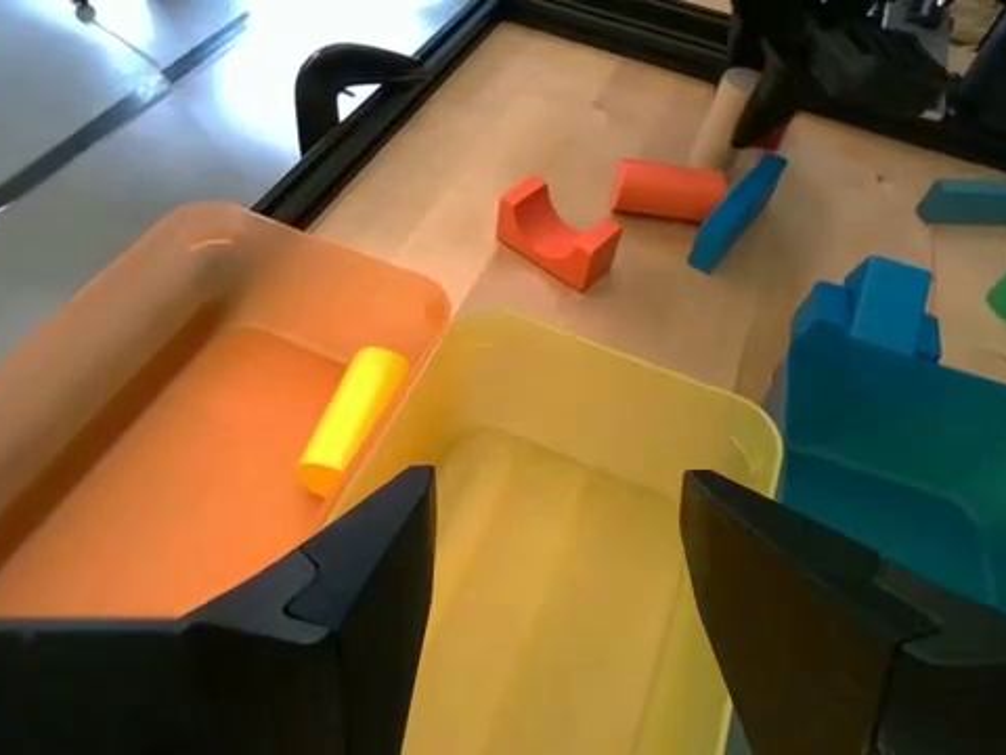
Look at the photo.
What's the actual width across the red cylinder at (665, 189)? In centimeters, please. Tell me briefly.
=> From the image, the width of the red cylinder at (665, 189) is estimated at 2.9 centimeters.
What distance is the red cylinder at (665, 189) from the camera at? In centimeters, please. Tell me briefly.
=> The red cylinder at (665, 189) is at a depth of 38.6 centimeters.
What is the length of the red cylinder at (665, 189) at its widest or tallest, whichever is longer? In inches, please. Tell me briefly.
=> The estimate for the length of the red cylinder at (665, 189) is 2.3 inches.
